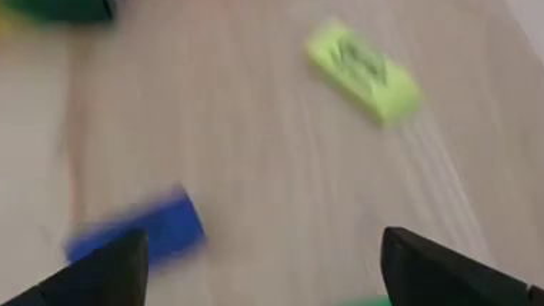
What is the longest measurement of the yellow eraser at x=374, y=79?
I'd say 5.1 cm.
